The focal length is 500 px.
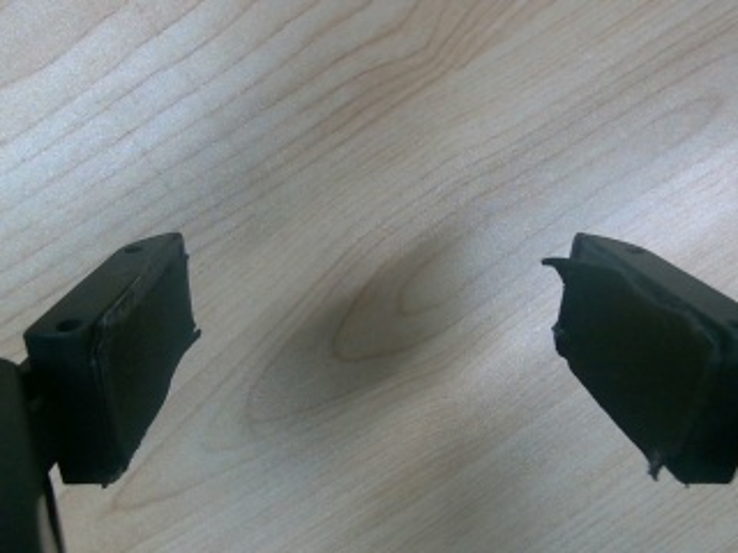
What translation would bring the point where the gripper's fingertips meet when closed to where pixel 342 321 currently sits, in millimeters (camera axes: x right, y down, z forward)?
(-11, 10, 26)

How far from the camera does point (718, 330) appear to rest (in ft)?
0.24

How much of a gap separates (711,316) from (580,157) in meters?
0.08

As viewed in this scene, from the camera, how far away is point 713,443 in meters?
0.07

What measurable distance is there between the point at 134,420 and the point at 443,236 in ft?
0.30

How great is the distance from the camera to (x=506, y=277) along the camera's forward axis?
0.458 feet

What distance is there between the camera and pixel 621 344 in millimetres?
89

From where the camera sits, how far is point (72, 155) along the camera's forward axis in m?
0.13

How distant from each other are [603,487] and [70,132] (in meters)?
0.18

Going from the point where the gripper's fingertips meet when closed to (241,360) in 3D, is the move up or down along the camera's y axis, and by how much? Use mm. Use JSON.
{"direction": "down", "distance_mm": 21}

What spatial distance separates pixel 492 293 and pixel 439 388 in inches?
1.18

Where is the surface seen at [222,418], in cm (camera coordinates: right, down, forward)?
(-4.1, 3.9, 13.7)

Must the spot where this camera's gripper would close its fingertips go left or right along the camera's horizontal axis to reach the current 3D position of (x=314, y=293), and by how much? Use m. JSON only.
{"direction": "left", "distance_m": 0.019}

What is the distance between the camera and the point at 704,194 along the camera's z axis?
142 mm

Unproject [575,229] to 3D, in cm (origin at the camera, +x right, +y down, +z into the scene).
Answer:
(5.6, -1.3, 14.0)

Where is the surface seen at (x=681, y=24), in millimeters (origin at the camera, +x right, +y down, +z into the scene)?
(85, -69, 140)

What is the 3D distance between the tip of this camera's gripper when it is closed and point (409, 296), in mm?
28

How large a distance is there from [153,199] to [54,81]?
0.04m

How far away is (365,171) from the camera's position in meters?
0.14

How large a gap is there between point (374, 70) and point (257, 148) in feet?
0.13

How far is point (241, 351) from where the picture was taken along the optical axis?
13.7cm

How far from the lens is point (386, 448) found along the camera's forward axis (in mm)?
139
